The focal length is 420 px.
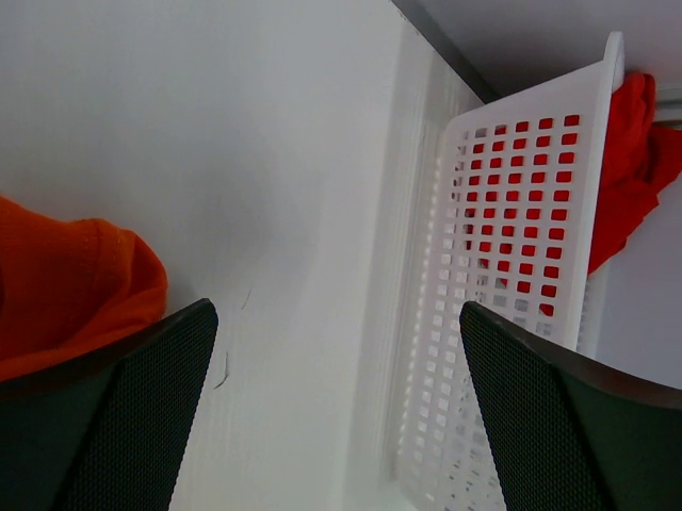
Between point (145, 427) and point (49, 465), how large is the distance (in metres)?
0.031

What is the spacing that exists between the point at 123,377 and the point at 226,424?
9.9 cm

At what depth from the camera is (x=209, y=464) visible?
0.554 ft

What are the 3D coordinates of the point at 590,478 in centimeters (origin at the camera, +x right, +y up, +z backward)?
(4.2, -3.8, -7.0)

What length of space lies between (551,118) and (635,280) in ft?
0.878

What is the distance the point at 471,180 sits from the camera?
0.885ft

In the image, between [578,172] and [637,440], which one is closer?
[637,440]

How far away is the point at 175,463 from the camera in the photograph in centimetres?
11.3

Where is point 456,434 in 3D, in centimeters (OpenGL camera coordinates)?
(7.0, -11.1, -25.7)

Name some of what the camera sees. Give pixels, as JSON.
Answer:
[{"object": "mesh basket", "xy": [512, 298]}, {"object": "red t-shirt", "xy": [629, 160]}]

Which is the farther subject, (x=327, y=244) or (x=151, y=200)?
(x=327, y=244)

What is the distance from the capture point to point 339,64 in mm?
204

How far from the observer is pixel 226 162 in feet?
0.520

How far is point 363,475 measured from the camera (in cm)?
27.1

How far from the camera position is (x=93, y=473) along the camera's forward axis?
76 millimetres

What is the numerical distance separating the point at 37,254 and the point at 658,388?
5.24 inches

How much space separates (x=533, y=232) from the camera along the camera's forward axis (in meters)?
0.234

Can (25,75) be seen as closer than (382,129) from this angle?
Yes
